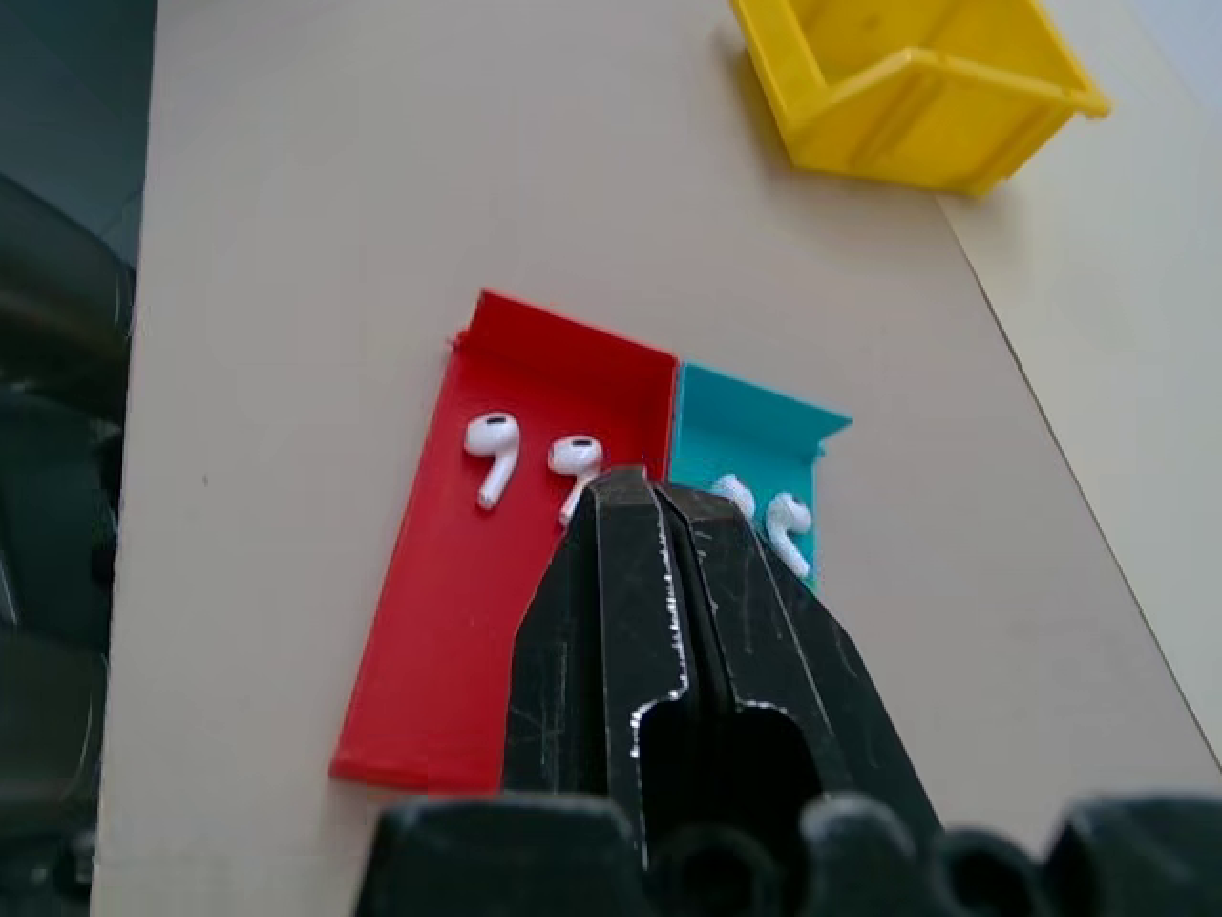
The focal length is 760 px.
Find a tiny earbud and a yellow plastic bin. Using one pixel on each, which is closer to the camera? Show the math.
Tiny earbud: at (787, 516), depth ≈ 26.6 cm
Yellow plastic bin: at (927, 94), depth ≈ 35.5 cm
Comparison: 26.6 < 35.5
Closer to the camera: tiny earbud
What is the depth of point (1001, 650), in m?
0.284
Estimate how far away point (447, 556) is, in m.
0.225
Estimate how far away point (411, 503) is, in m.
0.230
